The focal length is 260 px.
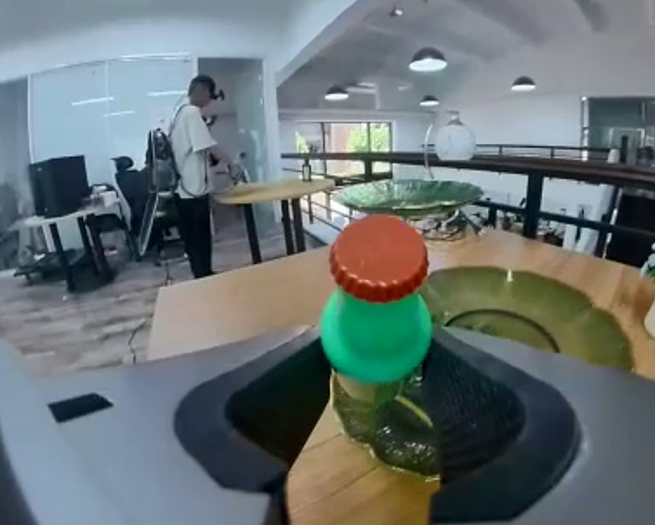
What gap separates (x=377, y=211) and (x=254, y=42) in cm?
388.3

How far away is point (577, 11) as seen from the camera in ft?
5.778

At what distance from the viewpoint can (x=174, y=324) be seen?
521 millimetres

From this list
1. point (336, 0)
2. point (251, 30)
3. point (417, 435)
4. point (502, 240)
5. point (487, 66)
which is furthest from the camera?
point (487, 66)

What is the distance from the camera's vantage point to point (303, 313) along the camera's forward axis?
531 mm

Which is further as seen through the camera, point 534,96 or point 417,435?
point 534,96

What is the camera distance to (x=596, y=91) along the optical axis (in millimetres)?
2566

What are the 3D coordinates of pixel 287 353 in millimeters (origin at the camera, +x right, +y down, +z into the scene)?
(-14, 31, 93)

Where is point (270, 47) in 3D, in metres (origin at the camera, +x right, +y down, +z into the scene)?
(-0.899, -2.811, 2.825)

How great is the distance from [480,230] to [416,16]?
4.621 meters

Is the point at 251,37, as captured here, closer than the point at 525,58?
Yes

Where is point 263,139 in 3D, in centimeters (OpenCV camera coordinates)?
(-95.5, -167.7, 344.7)

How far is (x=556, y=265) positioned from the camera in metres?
0.527

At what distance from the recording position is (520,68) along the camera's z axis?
11.491ft

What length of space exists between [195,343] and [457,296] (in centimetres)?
44.3

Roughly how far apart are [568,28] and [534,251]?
5706 mm

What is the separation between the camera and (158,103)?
2.707 meters

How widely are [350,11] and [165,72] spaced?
2523 mm

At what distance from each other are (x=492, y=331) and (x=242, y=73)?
4.422 m

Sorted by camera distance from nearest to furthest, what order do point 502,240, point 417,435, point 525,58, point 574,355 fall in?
point 574,355 → point 417,435 → point 502,240 → point 525,58

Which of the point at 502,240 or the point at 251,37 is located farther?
the point at 251,37

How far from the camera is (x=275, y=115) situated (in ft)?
10.760

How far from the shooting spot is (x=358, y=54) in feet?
14.335
